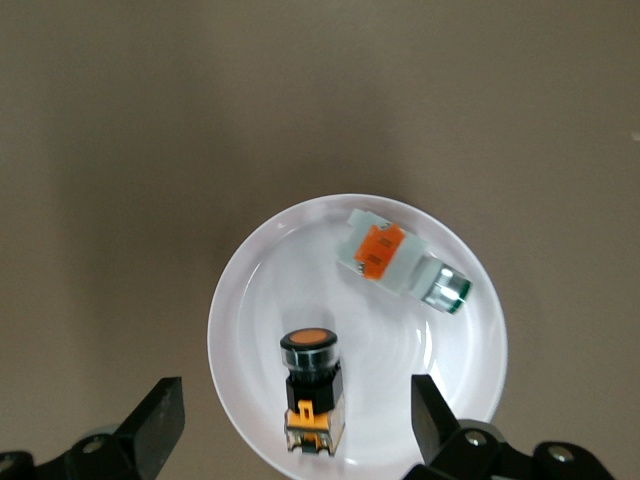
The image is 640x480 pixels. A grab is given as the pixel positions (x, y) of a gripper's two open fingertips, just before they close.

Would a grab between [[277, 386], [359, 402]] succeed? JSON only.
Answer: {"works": true}

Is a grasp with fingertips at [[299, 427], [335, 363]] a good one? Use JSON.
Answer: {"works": false, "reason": "too_narrow"}

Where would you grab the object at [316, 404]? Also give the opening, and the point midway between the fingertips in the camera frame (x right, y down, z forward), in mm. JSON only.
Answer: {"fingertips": [[276, 384], [359, 384]], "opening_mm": 54, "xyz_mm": [-3, 91, 247]}

